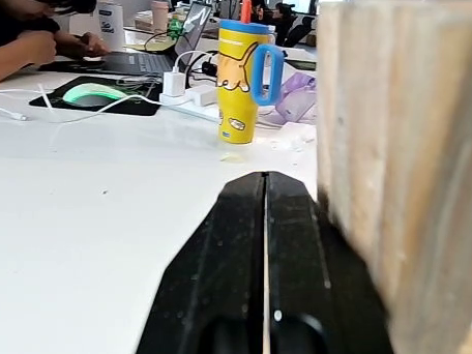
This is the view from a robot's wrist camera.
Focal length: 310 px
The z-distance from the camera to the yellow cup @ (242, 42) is 0.506 m.
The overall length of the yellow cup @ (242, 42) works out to 0.206 m.
